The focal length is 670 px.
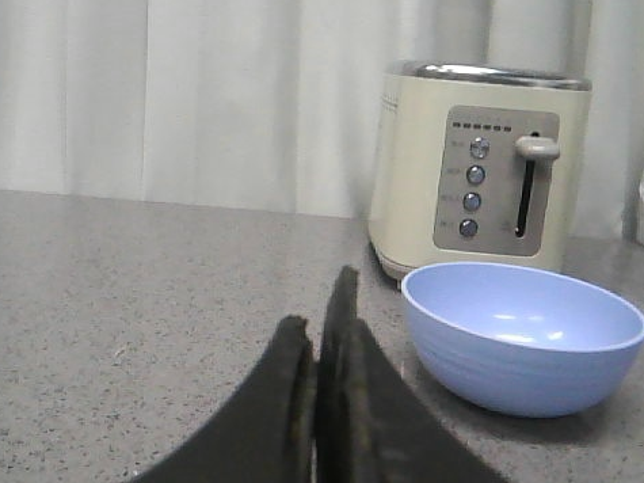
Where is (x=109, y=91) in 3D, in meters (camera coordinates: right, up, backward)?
(-0.235, 0.166, -0.739)

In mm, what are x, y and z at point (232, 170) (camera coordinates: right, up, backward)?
(-103, 82, -764)

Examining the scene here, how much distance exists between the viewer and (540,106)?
18.96 inches

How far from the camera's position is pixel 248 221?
2.380ft

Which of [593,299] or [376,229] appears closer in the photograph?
[593,299]

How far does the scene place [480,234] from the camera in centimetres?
50.7

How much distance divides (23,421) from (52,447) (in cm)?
2.9

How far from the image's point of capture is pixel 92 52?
0.728 meters

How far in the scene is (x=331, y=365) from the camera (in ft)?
0.327

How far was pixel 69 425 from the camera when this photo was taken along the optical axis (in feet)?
1.072

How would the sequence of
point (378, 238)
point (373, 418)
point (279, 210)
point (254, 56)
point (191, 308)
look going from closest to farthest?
point (373, 418), point (191, 308), point (378, 238), point (254, 56), point (279, 210)

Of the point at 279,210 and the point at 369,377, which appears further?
the point at 279,210

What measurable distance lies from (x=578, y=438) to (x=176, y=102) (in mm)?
552

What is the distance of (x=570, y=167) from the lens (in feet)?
1.640

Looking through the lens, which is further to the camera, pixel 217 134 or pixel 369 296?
pixel 217 134

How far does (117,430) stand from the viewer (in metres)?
0.325

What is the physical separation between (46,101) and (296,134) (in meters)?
0.279

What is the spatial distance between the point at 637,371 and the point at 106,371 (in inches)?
12.94

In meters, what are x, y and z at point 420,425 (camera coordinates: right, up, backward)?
(0.012, -0.022, -0.080)

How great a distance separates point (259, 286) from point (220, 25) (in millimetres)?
333

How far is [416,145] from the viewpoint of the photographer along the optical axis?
1.643 ft

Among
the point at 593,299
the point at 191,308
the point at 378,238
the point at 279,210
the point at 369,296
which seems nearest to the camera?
the point at 593,299

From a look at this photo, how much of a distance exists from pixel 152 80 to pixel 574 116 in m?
0.454
